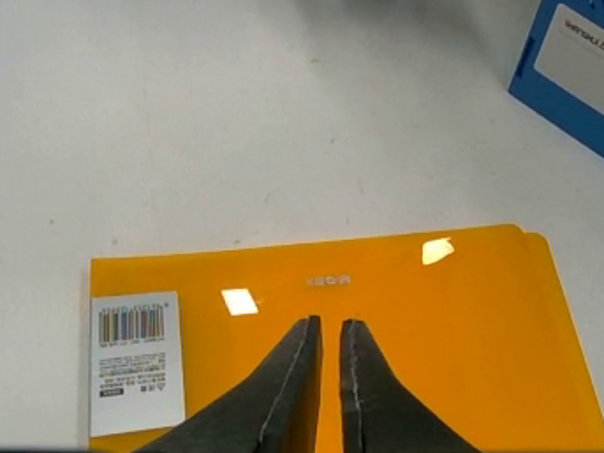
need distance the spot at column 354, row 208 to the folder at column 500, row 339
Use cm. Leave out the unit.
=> 11.1
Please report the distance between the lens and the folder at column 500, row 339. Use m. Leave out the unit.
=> 0.352
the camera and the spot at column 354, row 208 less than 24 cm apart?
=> no
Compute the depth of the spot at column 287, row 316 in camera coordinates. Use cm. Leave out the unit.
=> 35.7
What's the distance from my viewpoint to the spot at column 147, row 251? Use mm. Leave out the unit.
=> 382
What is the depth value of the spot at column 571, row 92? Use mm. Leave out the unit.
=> 408
